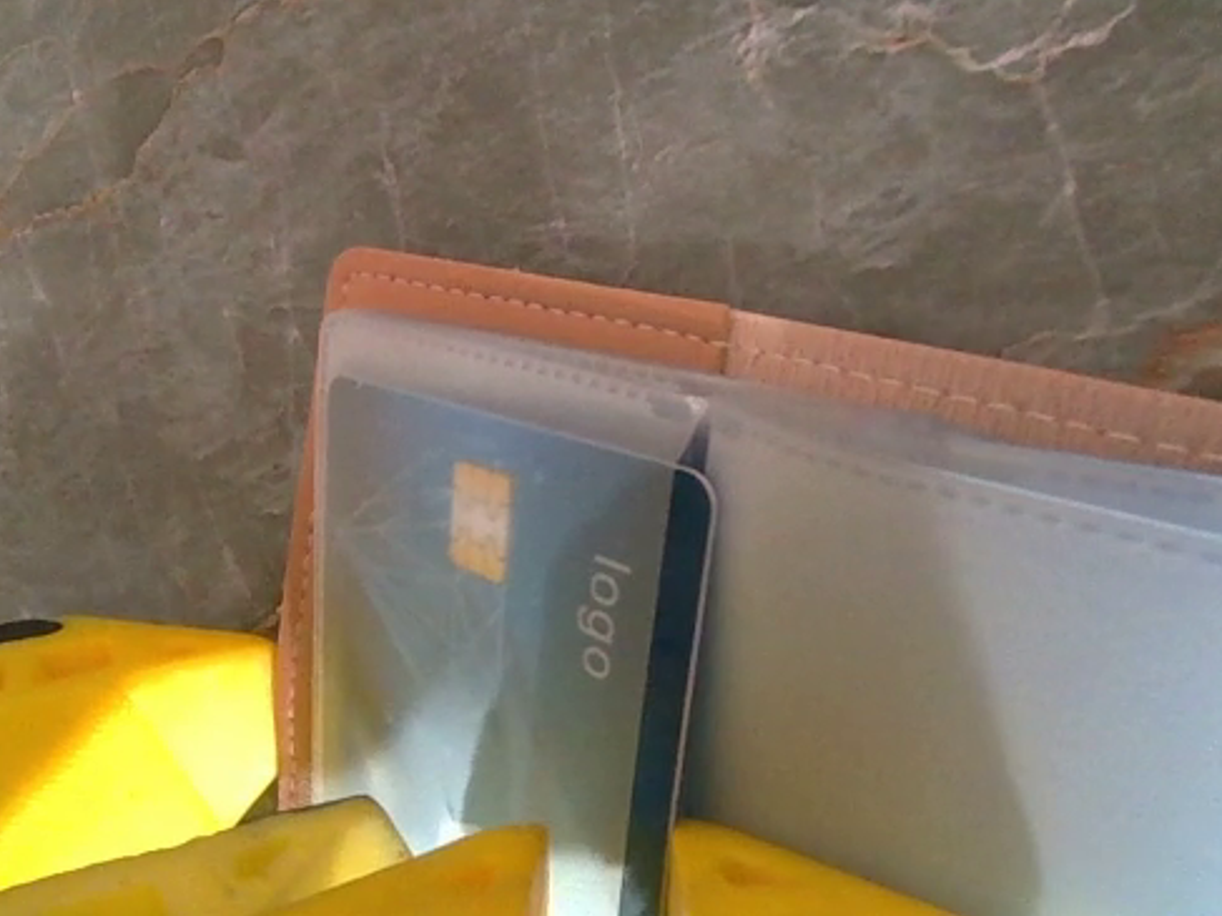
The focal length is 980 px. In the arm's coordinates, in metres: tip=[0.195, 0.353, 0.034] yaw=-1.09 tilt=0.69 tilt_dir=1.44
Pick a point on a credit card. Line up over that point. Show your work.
Credit card: pixel (498, 636)
Where the gripper would land: (628, 857)
Gap right in the picture: about -0.017 m
Gap up in the picture: about 0.020 m
Picture right, in the arm's axes = (cos(yaw), sin(yaw)) = (cos(-1.09), sin(-1.09)) = (0.462, -0.887)
Picture up, in the arm's axes = (-sin(yaw), cos(yaw)) = (0.887, 0.462)
Move = gap right * picture right + gap up * picture up = -0.017 * (0.462, -0.887) + 0.020 * (0.887, 0.462) = (0.010, 0.024) m
Target = tip + move = (0.195, 0.353) + (0.010, 0.024) = (0.205, 0.377) m
Distance to move = sqrt(0.010^2 + 0.024^2) = 0.026 m
Lined up before the move (within 0.02 m)? 0.026 >= 0.02, so no
